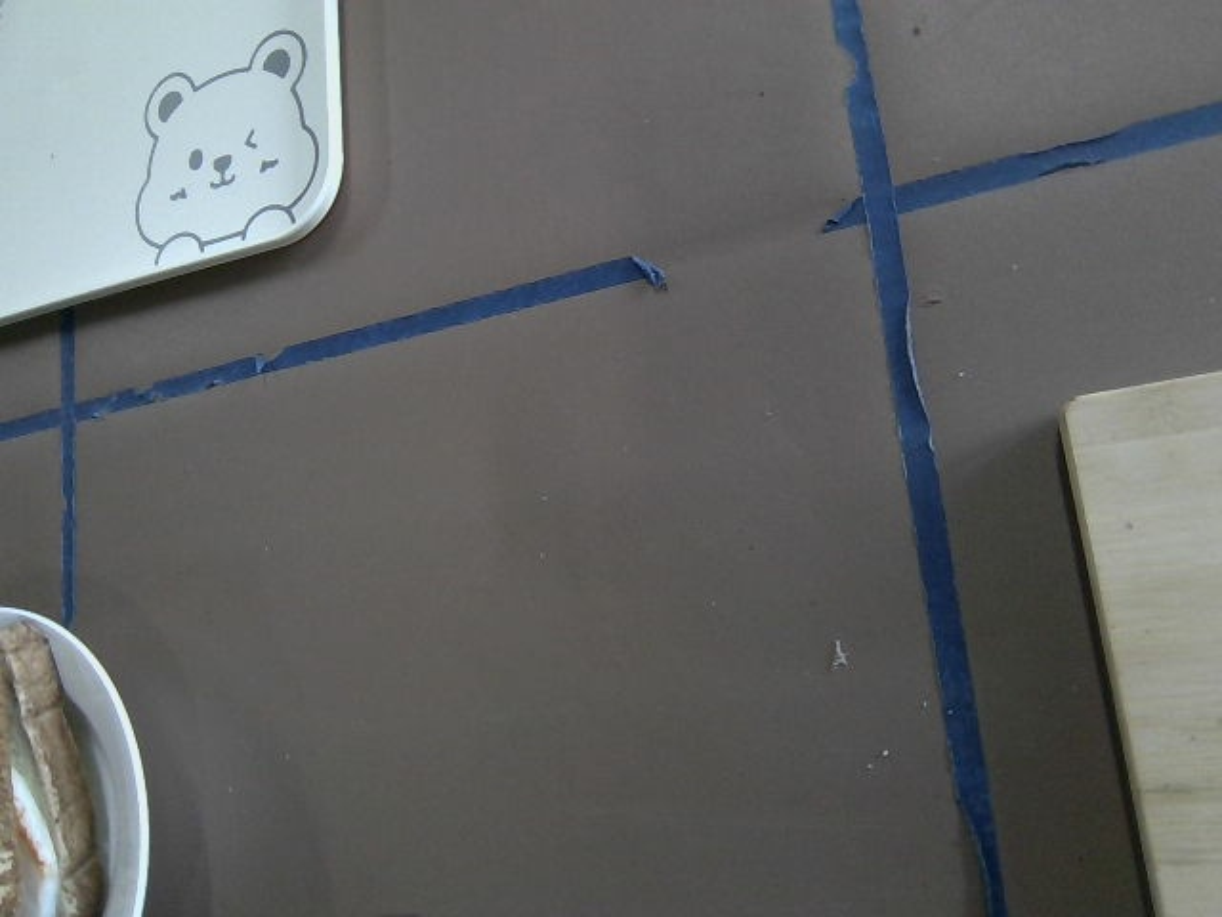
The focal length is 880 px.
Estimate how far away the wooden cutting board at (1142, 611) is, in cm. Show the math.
True size ≈ 12.6 cm
Edges: (1142, 386), (1142, 843)
Size in pixels = 843 - 386 = 457 px
Depth = focal length · true size / size in pixels = 880 · 12.6 / 457 = 24.3 cm
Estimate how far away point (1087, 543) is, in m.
0.253
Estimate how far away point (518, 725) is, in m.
0.329
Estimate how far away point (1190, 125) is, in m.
0.269
